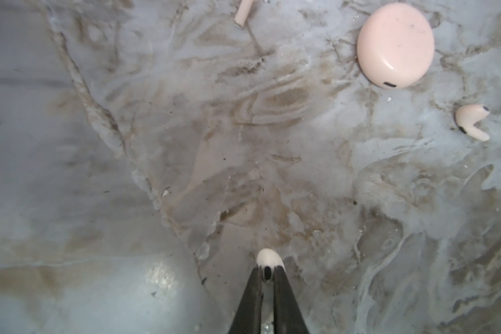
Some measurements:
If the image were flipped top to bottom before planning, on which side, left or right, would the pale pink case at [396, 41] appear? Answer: Right
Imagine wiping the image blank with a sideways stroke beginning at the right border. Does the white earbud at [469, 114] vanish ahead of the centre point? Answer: Yes
